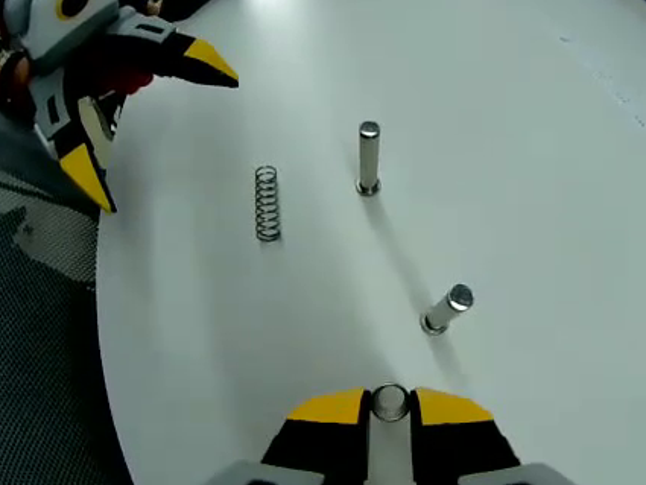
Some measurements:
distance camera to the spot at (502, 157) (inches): 8.5
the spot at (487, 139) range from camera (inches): 8.8
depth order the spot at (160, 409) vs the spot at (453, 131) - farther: spot at (453, 131)
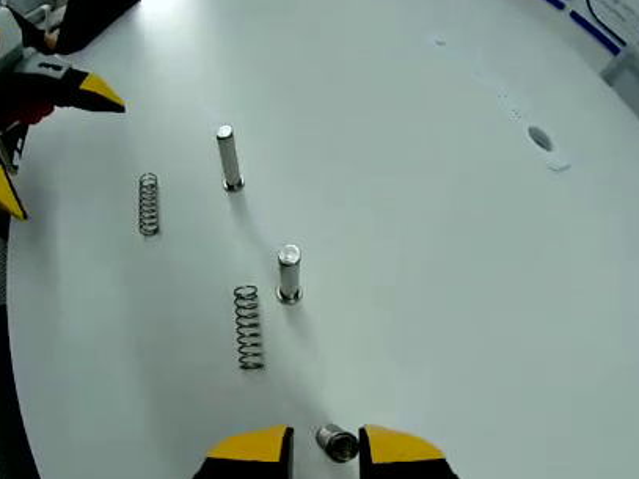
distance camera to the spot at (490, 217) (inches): 10.5
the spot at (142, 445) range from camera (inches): 6.3
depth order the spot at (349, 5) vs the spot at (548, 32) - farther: spot at (548, 32)
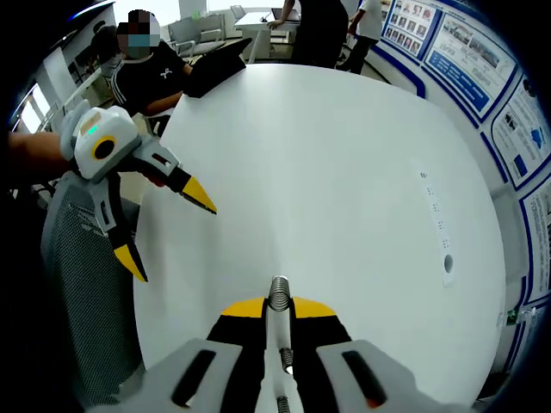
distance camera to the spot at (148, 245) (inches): 9.0
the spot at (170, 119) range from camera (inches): 13.2
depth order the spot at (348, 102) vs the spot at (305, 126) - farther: spot at (348, 102)
